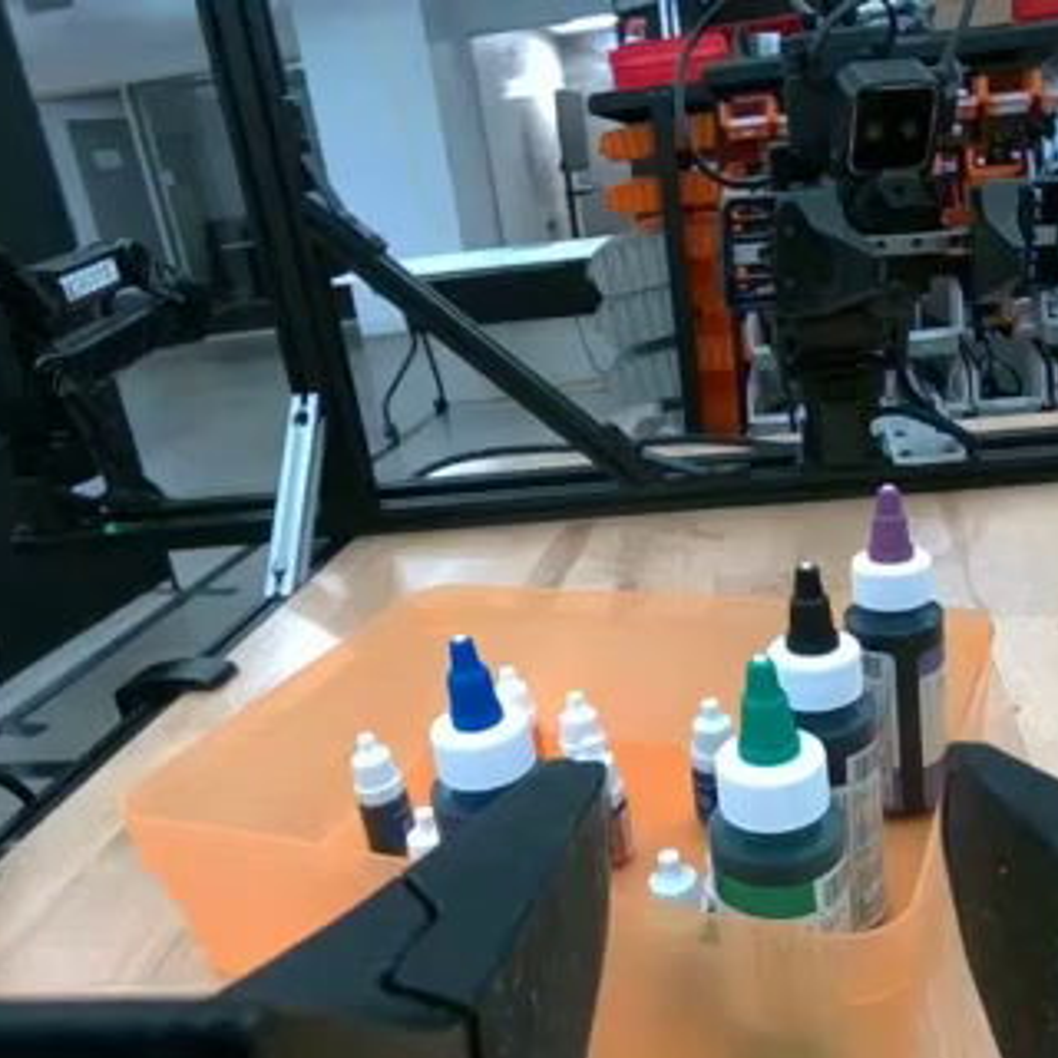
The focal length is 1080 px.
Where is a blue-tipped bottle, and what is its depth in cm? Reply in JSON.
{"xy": [484, 748], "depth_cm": 29.5}
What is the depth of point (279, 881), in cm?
30.3
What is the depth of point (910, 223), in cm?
54.6
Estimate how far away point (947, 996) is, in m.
0.313
